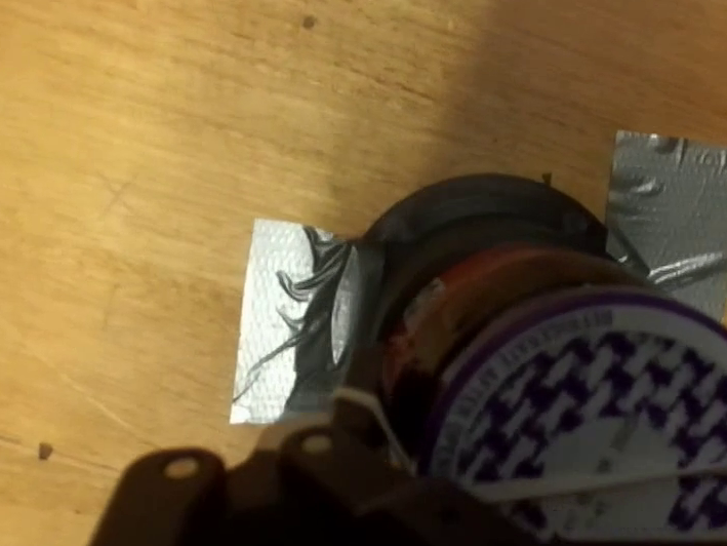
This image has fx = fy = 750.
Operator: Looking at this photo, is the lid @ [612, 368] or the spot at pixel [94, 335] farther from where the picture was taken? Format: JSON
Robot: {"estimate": "spot at pixel [94, 335]"}
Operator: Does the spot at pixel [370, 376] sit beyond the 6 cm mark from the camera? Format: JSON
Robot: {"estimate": true}
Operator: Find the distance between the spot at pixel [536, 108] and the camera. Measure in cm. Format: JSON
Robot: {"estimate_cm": 24.4}
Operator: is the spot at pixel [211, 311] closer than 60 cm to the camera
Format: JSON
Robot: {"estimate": true}
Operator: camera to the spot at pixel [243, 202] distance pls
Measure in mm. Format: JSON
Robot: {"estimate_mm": 255}
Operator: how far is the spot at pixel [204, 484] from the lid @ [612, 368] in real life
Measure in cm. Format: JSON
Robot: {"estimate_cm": 7.4}
